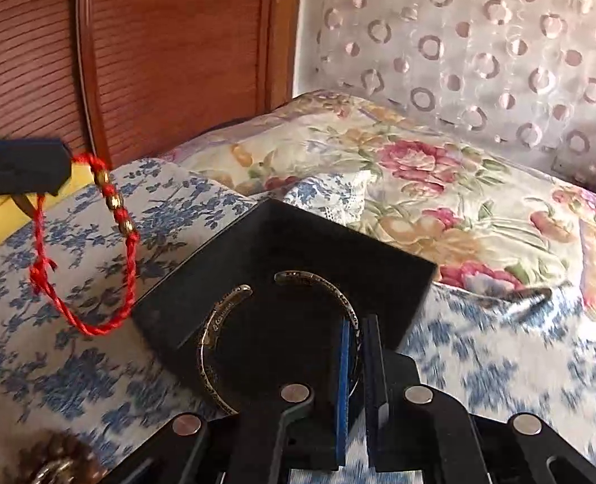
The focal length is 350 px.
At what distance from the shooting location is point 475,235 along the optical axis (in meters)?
0.744

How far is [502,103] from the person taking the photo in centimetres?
154.7

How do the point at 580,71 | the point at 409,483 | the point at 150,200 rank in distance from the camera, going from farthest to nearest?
the point at 580,71, the point at 150,200, the point at 409,483

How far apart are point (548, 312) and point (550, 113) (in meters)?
1.565

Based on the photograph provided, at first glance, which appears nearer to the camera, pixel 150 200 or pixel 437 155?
pixel 150 200

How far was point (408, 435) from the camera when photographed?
0.224 feet

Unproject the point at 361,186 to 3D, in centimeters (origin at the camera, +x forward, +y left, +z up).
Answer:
(88.0, -16.4, 14.3)

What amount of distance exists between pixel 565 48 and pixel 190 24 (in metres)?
1.723

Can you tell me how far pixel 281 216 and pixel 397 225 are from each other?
57.6 cm

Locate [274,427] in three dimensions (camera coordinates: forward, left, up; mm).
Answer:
(69, 7, -41)

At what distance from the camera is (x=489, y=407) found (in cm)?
17.4

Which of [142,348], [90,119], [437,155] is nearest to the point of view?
[142,348]

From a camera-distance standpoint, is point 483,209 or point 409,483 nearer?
point 409,483

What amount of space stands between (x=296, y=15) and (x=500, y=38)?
126.9cm

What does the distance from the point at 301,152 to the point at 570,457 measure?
3.339 feet

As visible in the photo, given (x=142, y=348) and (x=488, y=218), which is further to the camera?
(x=488, y=218)

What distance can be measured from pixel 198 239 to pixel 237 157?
64.2cm

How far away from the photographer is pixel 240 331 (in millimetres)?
219

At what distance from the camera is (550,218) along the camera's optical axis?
81.8 centimetres

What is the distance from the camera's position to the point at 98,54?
68.8cm

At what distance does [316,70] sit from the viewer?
2.115 meters

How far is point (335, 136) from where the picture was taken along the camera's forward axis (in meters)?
1.139

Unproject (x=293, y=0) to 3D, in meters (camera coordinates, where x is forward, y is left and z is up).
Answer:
(1.806, 0.095, 1.507)
